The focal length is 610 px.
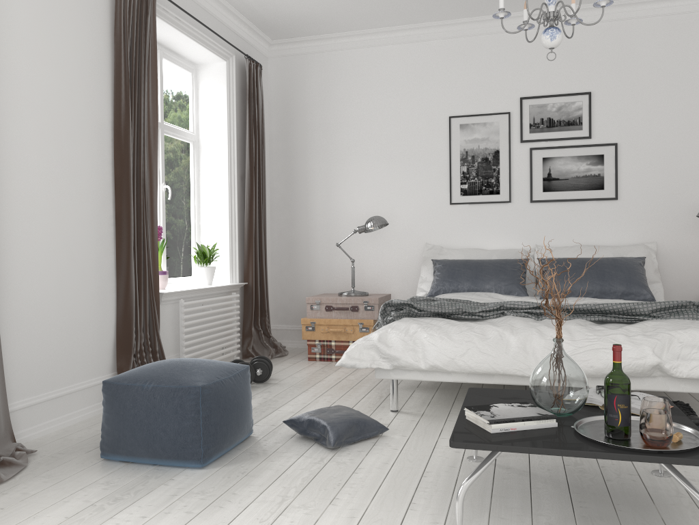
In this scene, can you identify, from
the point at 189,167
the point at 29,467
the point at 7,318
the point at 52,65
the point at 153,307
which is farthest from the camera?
the point at 189,167

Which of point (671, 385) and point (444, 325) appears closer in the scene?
point (671, 385)

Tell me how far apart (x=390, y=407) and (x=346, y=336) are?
5.07ft

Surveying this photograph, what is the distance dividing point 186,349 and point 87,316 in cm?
94

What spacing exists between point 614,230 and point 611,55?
1496 mm

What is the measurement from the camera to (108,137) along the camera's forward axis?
3700 millimetres

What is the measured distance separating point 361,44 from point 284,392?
3450 millimetres

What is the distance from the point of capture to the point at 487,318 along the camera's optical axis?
369 cm

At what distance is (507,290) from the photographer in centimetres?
481

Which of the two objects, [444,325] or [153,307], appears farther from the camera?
[153,307]

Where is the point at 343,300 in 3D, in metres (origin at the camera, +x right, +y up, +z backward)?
(-0.05, -0.32, -5.15)

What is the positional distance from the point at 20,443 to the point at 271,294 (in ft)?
11.1

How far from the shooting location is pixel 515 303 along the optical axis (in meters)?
3.78

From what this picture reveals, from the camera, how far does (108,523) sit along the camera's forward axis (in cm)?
211

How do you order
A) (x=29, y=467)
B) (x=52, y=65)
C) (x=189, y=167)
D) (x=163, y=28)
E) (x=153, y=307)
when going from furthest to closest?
1. (x=189, y=167)
2. (x=163, y=28)
3. (x=153, y=307)
4. (x=52, y=65)
5. (x=29, y=467)

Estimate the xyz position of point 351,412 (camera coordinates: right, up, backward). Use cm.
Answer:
(1, -76, -306)

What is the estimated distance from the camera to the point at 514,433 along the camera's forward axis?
6.68ft

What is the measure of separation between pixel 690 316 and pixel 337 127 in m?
3.61

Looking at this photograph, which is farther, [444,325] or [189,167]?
[189,167]

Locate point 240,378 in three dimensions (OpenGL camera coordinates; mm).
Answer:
(-526, -559, -2924)

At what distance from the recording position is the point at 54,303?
3.26 metres

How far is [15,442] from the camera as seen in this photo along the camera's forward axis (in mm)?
2865

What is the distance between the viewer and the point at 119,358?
12.2 feet
